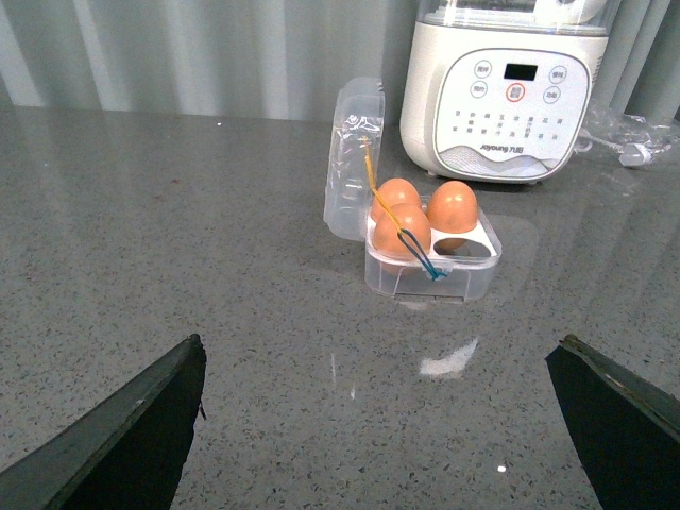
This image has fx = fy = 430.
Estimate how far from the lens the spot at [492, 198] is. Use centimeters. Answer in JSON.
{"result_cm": 48.1}
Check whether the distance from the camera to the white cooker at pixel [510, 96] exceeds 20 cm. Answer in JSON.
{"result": true}
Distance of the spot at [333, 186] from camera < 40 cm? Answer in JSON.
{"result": true}
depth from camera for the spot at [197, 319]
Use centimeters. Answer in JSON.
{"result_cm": 28.5}
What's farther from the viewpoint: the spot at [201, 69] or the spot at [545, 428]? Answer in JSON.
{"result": "spot at [201, 69]"}
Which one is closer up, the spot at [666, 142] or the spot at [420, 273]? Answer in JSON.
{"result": "spot at [420, 273]"}
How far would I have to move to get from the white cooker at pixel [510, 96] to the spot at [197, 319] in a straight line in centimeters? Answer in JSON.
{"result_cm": 37.1}
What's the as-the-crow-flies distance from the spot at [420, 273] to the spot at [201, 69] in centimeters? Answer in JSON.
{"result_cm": 58.4}
